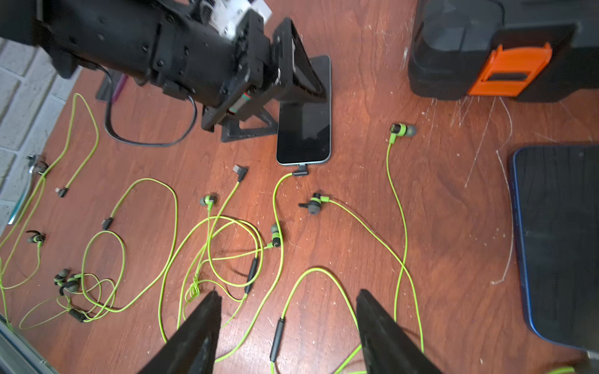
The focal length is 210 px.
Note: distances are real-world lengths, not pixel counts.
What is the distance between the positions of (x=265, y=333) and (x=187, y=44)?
261 millimetres

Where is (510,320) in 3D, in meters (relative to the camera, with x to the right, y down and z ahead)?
(0.175, 0.100, 0.166)

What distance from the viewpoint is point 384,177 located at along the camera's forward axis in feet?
0.74

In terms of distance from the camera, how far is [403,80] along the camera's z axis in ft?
0.80

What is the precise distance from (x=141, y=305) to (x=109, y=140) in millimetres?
305

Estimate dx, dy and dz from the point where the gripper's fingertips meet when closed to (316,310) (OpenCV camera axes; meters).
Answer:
(0.027, 0.069, 0.117)

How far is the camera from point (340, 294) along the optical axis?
0.685 feet

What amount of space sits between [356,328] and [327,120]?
0.21 m

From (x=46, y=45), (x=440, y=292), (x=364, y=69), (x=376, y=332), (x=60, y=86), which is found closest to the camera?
(x=376, y=332)

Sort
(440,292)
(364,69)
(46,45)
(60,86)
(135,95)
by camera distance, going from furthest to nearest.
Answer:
(60,86) > (135,95) > (364,69) > (440,292) > (46,45)

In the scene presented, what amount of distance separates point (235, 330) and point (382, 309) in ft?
0.69

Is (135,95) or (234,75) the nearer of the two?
(234,75)

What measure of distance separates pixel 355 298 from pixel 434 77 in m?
0.21

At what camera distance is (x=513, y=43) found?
15.5 cm

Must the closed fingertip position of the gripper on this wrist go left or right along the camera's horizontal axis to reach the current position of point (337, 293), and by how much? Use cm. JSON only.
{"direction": "right", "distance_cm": 4.8}

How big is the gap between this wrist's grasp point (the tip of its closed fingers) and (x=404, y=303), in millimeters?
150

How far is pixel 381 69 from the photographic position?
0.848ft

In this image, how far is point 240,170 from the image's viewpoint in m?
0.28

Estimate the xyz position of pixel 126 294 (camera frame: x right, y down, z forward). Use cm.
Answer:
(-23.1, 14.7, 29.9)

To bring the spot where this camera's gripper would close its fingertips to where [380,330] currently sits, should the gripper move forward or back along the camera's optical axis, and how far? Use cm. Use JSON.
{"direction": "back", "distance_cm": 2.3}

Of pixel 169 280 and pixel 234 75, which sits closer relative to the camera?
pixel 234 75

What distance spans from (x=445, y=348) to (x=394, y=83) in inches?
9.82

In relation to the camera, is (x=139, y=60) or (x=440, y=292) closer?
(x=139, y=60)

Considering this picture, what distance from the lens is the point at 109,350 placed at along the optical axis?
284mm

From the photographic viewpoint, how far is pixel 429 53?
0.18 metres

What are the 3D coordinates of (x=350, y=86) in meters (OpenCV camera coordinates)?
(0.078, -0.115, 0.267)

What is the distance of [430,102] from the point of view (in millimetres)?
228
